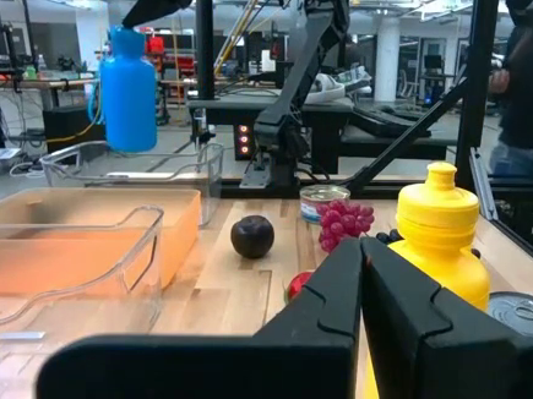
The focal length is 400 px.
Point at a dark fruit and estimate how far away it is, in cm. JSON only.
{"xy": [251, 229], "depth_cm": 52.3}
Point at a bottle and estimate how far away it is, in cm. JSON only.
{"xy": [126, 69], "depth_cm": 57.6}
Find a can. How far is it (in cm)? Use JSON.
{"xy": [316, 195], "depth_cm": 67.3}
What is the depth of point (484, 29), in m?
0.706
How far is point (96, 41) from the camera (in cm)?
474.0
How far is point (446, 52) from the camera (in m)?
4.559
